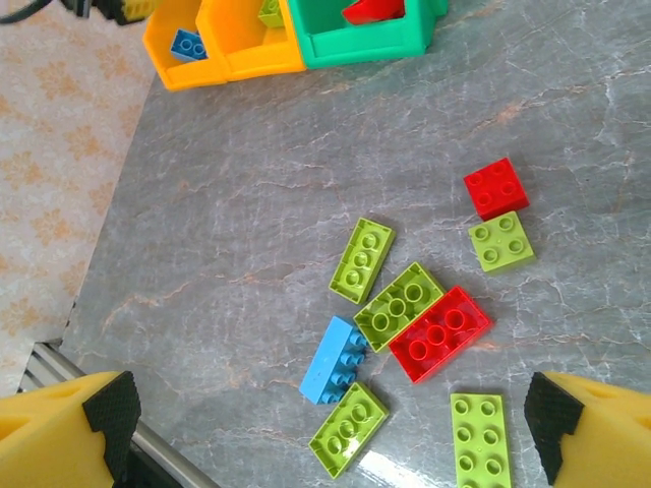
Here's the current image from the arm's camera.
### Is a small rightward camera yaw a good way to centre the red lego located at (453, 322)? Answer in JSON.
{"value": "yes"}

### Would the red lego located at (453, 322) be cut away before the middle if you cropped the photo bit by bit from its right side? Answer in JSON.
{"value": "yes"}

